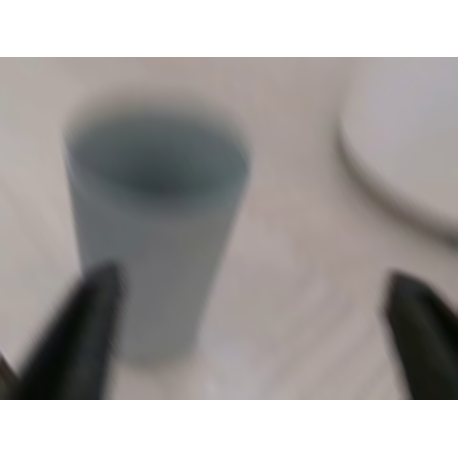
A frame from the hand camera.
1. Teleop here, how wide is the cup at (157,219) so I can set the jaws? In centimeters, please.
6.7
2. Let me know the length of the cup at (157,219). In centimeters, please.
12.0
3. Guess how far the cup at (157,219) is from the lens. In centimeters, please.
20.5
